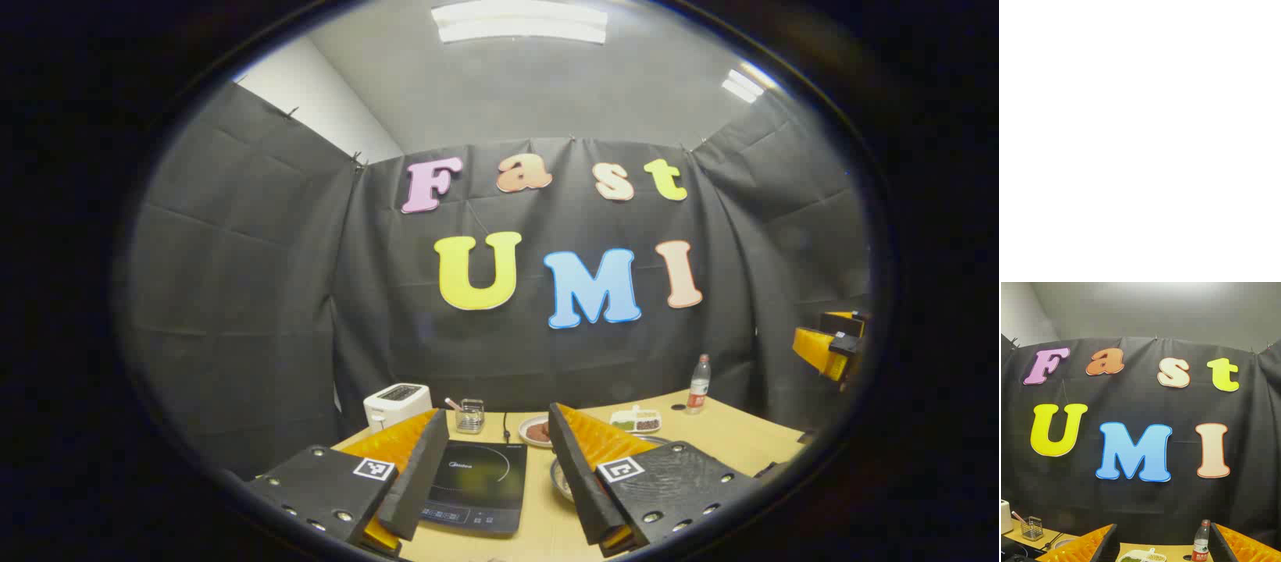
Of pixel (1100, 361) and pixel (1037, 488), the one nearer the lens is pixel (1037, 488).
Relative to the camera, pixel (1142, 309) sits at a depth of 2050 mm.
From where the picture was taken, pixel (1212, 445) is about 882 mm away.
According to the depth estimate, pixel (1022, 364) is 1136 mm from the camera.
